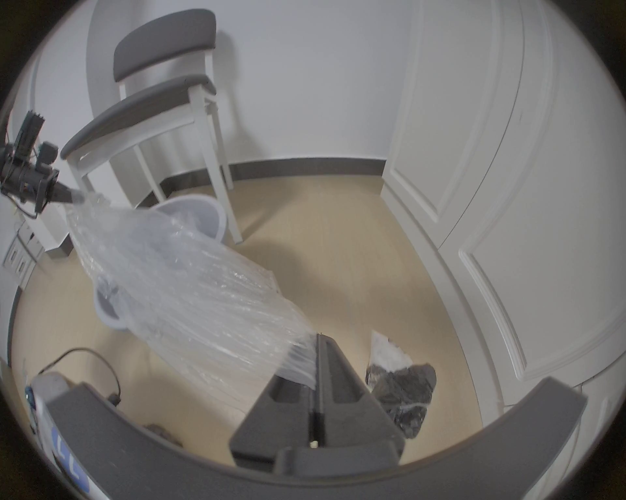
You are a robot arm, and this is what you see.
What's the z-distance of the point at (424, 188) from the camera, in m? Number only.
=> 0.405
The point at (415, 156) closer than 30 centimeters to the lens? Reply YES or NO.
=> NO
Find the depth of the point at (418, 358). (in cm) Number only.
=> 29.0
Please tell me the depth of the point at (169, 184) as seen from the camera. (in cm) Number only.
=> 69.1
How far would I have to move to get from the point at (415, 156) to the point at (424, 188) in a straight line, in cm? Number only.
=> 10.4
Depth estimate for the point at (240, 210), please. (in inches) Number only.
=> 24.0
